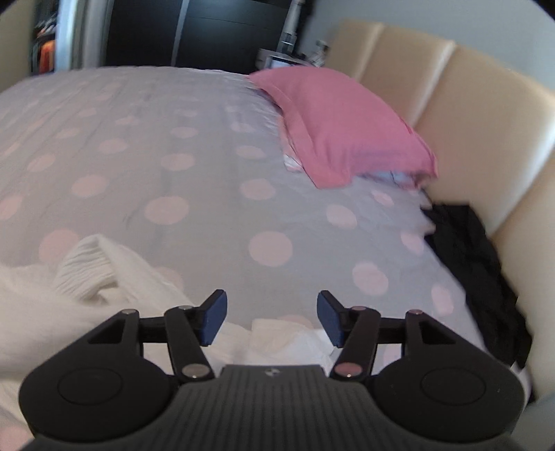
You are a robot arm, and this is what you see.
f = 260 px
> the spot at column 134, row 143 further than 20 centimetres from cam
Yes.
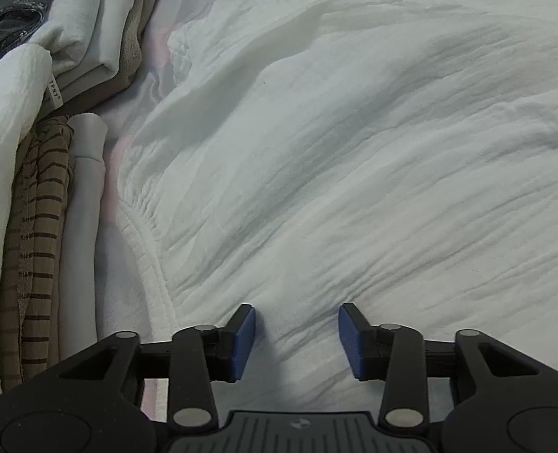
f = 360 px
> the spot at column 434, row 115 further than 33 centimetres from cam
No.
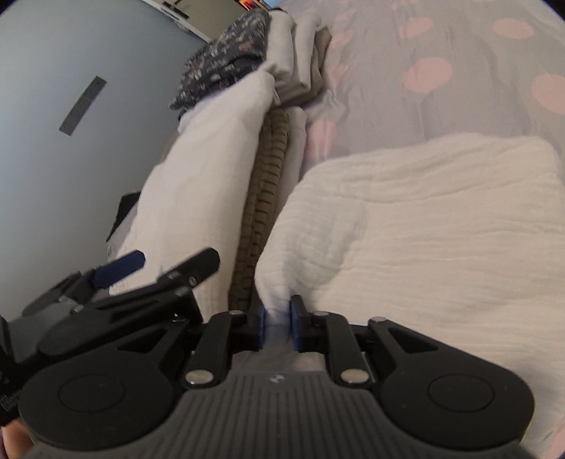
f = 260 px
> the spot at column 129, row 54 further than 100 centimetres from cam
Yes.
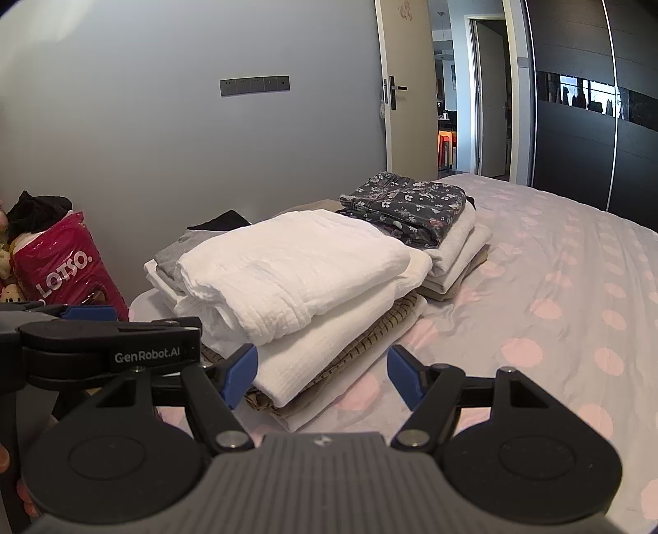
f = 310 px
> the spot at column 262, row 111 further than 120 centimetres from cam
Yes.
